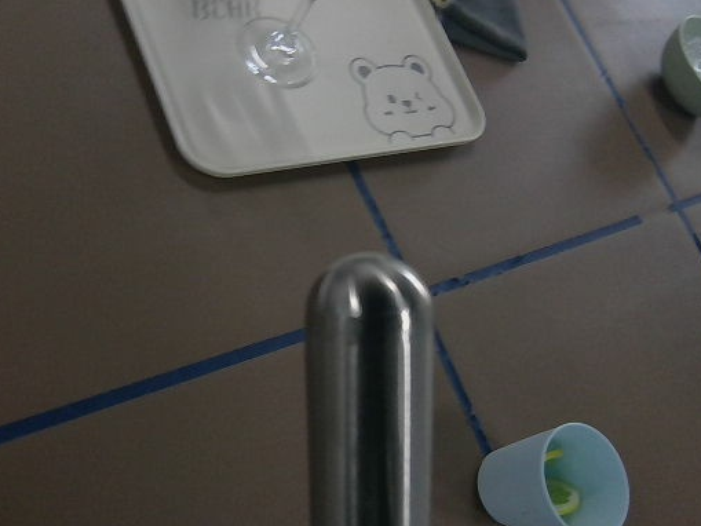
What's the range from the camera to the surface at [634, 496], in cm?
55.7
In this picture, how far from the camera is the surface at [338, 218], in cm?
51.9
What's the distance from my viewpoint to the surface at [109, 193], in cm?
43.9
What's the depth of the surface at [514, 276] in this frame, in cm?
58.6
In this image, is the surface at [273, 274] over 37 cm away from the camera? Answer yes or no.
yes
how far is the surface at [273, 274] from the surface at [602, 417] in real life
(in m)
0.324
